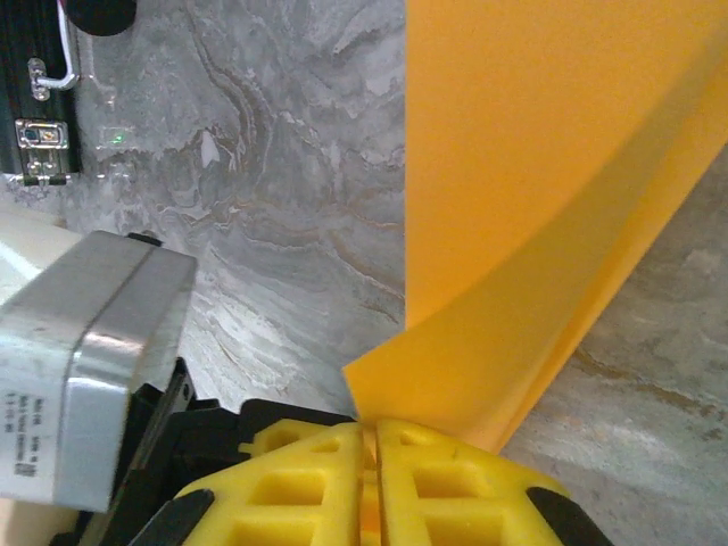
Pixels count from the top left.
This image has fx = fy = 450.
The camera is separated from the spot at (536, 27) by 8.8 centimeters.
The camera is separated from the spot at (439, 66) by 10.4 centimeters.
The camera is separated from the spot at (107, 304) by 7.7 centimeters.
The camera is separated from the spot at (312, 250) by 17.4 centimeters.
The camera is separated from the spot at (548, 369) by 10.2 centimeters.
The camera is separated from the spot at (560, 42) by 8.4 centimeters.
